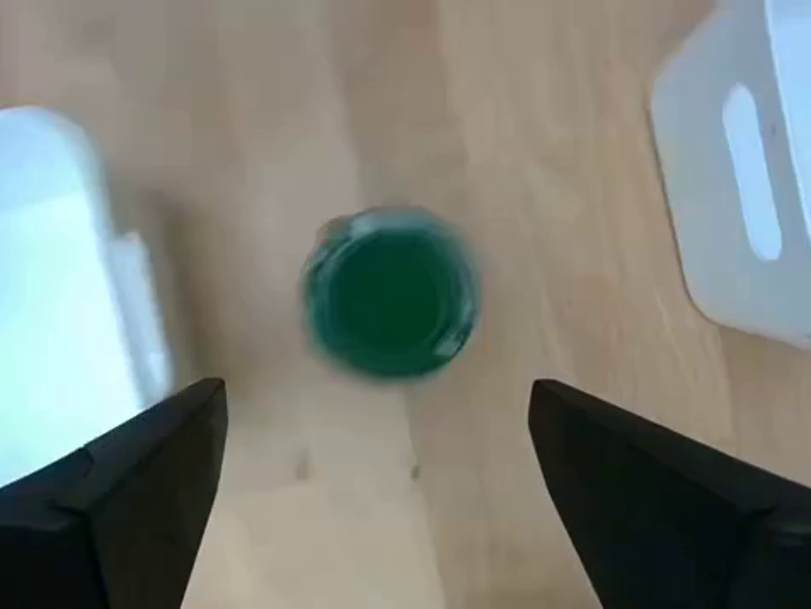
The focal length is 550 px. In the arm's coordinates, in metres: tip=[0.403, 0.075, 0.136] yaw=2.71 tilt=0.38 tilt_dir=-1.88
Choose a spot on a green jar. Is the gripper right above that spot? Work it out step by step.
Green jar: at (389, 294)
Where the gripper would land: (378, 391)
Offset right in the picture ~ 0.003 m
Offset up in the picture ~ 0.025 m
Picture right, in the arm's axes = (cos(yaw), sin(yaw)) = (cos(2.71), sin(2.71)) = (-0.908, 0.418)
Picture up, in the arm's axes = (-sin(yaw), cos(yaw)) = (-0.418, -0.908)
Move = offset right * picture right + offset up * picture up = 0.003 * (-0.908, 0.418) + 0.025 * (-0.418, -0.908) = (-0.013, -0.021) m
New position = tip + move = (0.403, 0.075) + (-0.013, -0.021) = (0.390, 0.054) m
Distance to move = sqrt((-0.013)**2 + (-0.021)**2) = 0.025 m
Lined up (within 0.02 m)? 0.025 >= 0.02, so no
